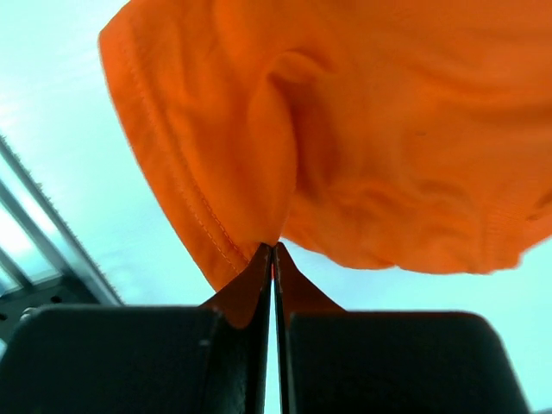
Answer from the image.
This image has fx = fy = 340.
Distance of point column 142, row 86 from the lens?
1) 27.8cm
2) 50.7cm
3) 15.3cm
3
depth of point column 174, row 106
1) 9.0cm
2) 5.1cm
3) 27.2cm
4) 15.6cm
4
So which is further, point column 185, row 168 or point column 18, row 242?
1) point column 18, row 242
2) point column 185, row 168
1
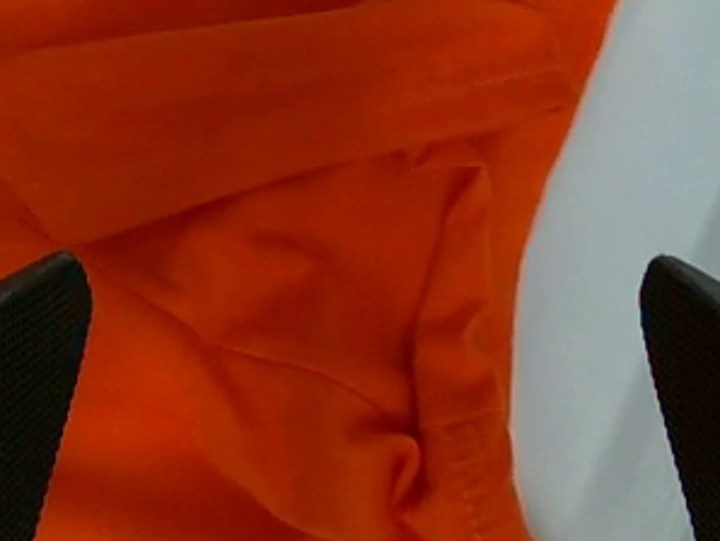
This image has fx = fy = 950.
Distance of point column 704, row 491 from the lens?
1) 12.7cm
2) 7.5cm
3) 21.3cm
1
depth of point column 424, row 30
1) 13.8cm
2) 85.6cm
3) 46.5cm
4) 25.3cm
4
So which is further, point column 228, row 100 or point column 1, row 505?
1) point column 228, row 100
2) point column 1, row 505
1
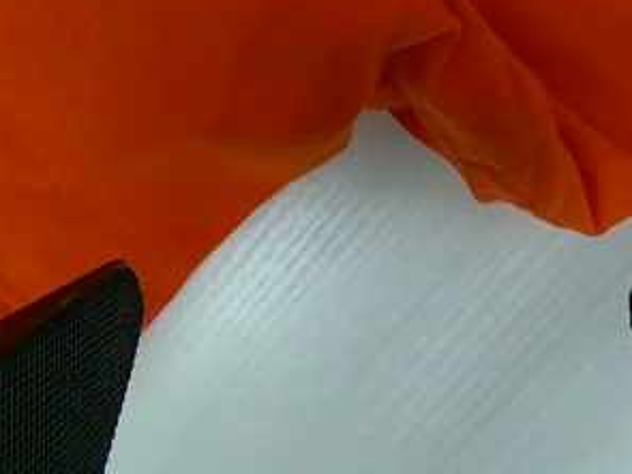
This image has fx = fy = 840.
Distance of point column 93, row 106 from the lens?
1) 33.0cm
2) 18.1cm
3) 60.4cm
2
depth of point column 232, row 166
1) 17.9cm
2) 41.3cm
3) 27.2cm
4) 62.7cm
1
So which is further, point column 483, row 157 or point column 236, row 318?
1) point column 483, row 157
2) point column 236, row 318
2
